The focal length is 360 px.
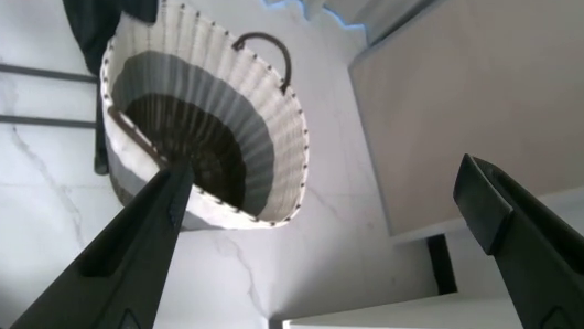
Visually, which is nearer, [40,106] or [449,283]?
[40,106]

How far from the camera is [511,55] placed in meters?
1.100

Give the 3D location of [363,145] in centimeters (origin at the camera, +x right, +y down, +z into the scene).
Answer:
(29.7, -7.9, 148.9)

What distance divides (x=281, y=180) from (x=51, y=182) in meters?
0.606

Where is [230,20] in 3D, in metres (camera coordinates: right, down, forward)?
(-0.231, -0.546, 1.382)

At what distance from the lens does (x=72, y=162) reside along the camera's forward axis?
3.155ft

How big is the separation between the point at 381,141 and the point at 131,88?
0.962m

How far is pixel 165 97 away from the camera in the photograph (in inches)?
38.09

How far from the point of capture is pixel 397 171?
139.7cm

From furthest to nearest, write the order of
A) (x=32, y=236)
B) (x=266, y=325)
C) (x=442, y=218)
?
(x=442, y=218) > (x=266, y=325) > (x=32, y=236)

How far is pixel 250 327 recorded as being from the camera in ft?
3.384

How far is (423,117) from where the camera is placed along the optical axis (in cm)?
131.9

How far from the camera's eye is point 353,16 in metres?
1.680

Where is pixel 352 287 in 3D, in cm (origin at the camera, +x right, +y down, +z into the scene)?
(21.4, 43.7, 125.2)

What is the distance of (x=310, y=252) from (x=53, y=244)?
0.736 metres

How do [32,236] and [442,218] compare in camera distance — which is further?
[442,218]

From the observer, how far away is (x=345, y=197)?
136.2cm

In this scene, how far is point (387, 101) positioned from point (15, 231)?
4.178 ft

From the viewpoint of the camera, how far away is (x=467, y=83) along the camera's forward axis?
120.2 cm

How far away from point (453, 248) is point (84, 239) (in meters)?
1.238

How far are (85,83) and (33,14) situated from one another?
24.0cm

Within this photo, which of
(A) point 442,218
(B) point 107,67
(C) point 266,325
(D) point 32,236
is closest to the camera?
(B) point 107,67

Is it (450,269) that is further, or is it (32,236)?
(450,269)
